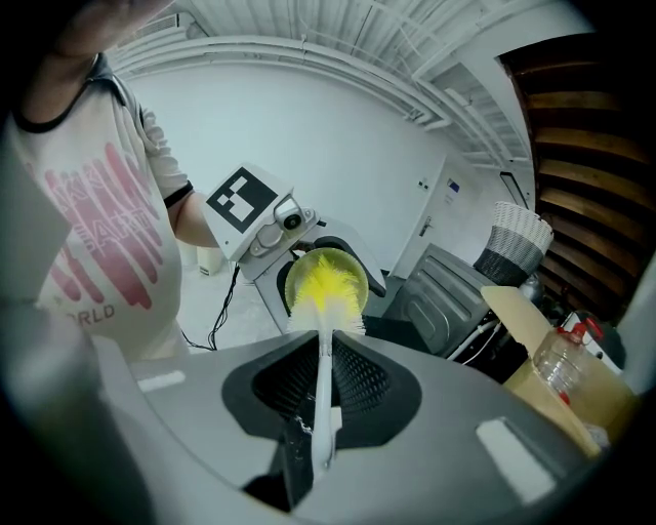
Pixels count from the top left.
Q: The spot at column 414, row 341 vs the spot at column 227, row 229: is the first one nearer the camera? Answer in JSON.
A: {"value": false}
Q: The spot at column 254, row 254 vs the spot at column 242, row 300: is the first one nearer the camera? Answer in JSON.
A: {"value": true}
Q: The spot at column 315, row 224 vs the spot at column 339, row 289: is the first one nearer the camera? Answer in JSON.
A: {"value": false}
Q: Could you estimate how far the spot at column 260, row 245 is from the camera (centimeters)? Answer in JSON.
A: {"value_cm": 14.9}
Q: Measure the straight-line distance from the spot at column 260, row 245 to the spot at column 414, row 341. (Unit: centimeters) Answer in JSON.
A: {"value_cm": 60.0}
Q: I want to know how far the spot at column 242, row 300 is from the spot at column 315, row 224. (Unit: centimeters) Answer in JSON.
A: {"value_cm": 152.0}
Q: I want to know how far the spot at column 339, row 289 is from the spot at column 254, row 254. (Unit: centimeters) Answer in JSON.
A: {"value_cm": 9.2}
